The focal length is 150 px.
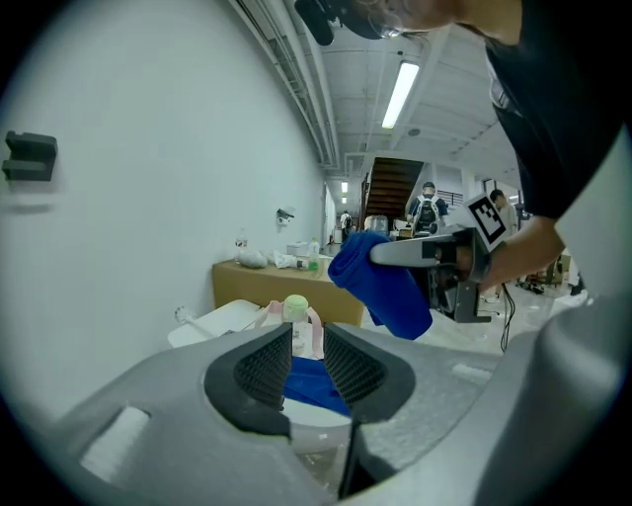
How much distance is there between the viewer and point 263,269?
31.46 inches

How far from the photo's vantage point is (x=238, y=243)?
857 millimetres

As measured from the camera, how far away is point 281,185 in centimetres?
162.5

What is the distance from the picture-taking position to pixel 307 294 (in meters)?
0.645

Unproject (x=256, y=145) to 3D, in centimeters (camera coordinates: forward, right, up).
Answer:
(106.7, -47.0, 88.2)

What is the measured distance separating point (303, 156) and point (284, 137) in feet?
2.565

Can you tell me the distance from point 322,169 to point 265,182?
2978 mm

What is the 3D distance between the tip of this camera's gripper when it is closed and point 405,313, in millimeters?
130

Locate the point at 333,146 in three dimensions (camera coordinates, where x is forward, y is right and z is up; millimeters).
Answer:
(2606, 424, 2058)

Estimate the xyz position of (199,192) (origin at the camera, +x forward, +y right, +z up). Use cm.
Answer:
(65.7, -59.7, 30.9)

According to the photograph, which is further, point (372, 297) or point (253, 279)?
point (253, 279)

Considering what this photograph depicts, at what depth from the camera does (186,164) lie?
0.540 metres

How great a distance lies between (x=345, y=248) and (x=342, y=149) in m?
3.919

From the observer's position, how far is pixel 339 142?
2915 millimetres

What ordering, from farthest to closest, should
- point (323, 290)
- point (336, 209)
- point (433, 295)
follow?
1. point (336, 209)
2. point (323, 290)
3. point (433, 295)

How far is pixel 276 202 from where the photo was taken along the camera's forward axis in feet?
5.094

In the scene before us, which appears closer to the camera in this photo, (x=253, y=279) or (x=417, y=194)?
(x=253, y=279)

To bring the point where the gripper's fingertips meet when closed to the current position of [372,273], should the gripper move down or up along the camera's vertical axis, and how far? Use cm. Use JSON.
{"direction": "up", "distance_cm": 2.4}

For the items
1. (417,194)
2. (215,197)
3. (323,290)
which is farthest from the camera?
(417,194)

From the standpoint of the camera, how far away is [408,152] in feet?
8.772

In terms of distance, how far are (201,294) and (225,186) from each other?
2.201ft

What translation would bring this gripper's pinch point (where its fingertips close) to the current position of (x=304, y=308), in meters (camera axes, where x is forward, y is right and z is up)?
(0.284, -0.028, -0.109)

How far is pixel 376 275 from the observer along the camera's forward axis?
0.576 ft

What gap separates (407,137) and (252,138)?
3127 millimetres

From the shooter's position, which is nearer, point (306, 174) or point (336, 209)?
point (306, 174)

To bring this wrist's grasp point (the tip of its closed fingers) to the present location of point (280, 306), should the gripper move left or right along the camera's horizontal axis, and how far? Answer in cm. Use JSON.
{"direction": "left", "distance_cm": 10.0}
